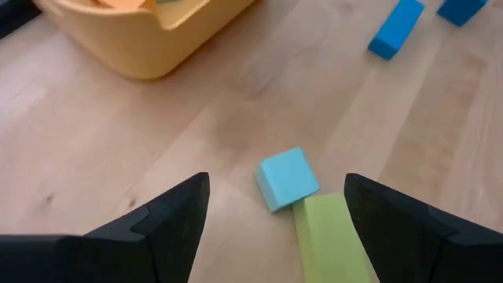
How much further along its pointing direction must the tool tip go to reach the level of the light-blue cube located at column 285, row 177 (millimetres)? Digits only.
42
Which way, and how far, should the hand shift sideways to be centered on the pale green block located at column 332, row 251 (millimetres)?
right by 34
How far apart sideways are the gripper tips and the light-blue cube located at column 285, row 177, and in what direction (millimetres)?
right by 9
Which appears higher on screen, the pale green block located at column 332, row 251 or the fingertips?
the fingertips
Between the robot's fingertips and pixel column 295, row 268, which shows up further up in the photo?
the robot's fingertips
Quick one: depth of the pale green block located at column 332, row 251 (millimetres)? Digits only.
142
